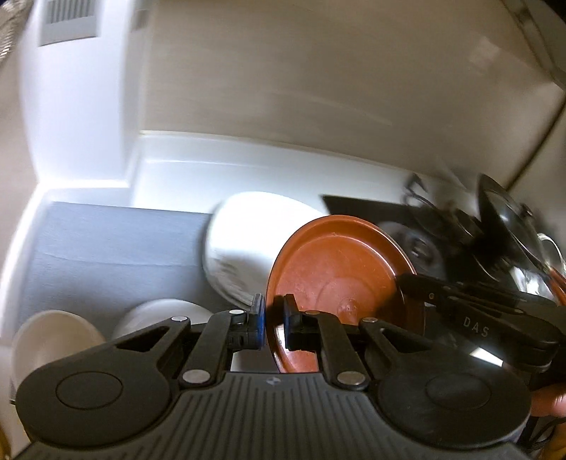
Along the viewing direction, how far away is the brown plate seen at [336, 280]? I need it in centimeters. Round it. approx. 18 centimeters
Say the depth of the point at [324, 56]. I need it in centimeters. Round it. approx. 38 centimeters
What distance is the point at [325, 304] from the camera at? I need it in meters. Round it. approx. 0.17 meters
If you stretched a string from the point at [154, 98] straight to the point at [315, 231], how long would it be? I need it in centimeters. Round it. approx. 38 centimeters
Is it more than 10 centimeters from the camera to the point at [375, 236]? yes
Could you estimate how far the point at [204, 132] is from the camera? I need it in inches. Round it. approx. 18 inches
